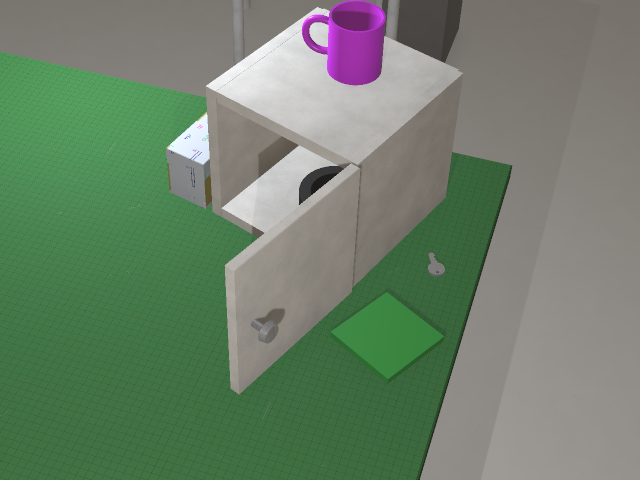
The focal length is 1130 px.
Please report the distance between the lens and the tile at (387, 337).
I'd estimate 144 centimeters.
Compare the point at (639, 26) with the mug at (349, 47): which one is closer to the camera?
Looks like the mug at (349, 47).
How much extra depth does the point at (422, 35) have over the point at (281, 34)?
Estimated 137 centimeters.
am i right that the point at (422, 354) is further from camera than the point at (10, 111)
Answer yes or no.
no
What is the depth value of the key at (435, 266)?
I'd say 154 centimeters.
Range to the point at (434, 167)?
I'd estimate 155 centimeters.
